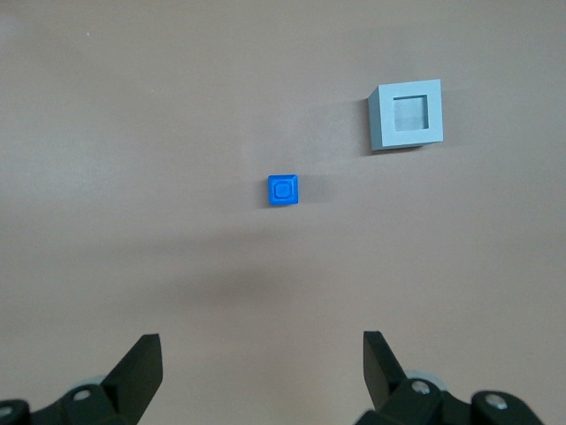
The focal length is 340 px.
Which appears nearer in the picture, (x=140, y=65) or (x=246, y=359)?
(x=140, y=65)

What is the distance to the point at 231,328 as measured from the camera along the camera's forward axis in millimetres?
628

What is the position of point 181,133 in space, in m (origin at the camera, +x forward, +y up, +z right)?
(0.597, 0.140, -0.185)

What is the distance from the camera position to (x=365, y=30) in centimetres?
57.0

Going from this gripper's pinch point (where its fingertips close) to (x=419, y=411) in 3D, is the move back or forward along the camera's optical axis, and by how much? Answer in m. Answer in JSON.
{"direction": "back", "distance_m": 0.069}

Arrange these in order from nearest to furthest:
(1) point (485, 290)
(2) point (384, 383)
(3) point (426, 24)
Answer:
(2) point (384, 383), (3) point (426, 24), (1) point (485, 290)

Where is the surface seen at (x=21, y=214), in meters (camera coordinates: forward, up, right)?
(0.622, -0.003, -0.490)

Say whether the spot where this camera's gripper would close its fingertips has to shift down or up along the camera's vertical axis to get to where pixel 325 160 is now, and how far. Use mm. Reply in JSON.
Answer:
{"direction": "up", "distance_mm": 144}

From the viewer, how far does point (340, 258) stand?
609 millimetres

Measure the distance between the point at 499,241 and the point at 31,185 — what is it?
0.85 meters

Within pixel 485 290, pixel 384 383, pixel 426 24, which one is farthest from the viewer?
pixel 485 290

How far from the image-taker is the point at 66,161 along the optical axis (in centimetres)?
60.9

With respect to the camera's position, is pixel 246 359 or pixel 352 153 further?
pixel 246 359

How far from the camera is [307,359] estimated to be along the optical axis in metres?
0.63

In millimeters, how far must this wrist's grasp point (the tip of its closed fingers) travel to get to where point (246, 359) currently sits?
531

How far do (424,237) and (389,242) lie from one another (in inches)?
2.40

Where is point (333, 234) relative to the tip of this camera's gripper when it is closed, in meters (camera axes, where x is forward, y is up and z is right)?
(0.450, 0.016, 0.093)

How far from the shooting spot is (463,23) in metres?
0.56

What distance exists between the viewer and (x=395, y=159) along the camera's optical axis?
0.59 m

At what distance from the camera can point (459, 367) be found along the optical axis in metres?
0.62

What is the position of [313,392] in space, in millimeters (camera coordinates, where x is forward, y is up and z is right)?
(635, -337, 50)

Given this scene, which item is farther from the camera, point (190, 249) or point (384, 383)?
point (190, 249)

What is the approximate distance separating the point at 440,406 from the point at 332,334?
56.2 centimetres

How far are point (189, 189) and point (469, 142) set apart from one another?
49.3 cm

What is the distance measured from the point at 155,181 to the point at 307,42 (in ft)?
1.17

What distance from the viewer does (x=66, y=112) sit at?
60.1 centimetres

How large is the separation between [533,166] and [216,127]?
1.815 feet
